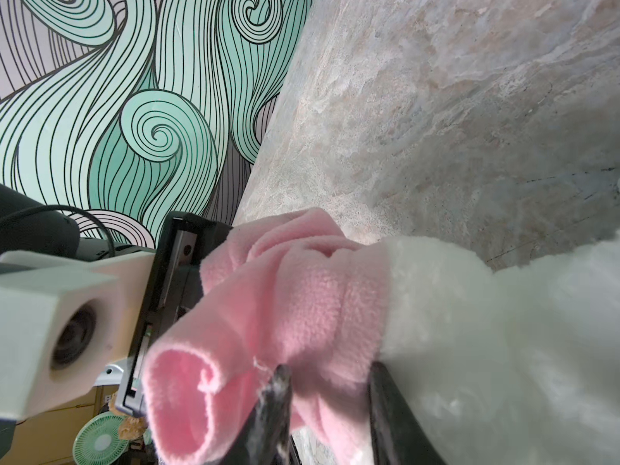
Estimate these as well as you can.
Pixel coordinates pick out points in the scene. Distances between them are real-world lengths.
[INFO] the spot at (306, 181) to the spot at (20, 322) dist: 37 centimetres.
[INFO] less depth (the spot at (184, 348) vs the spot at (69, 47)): The spot at (184, 348).
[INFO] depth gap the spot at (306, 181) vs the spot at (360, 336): 33 centimetres.
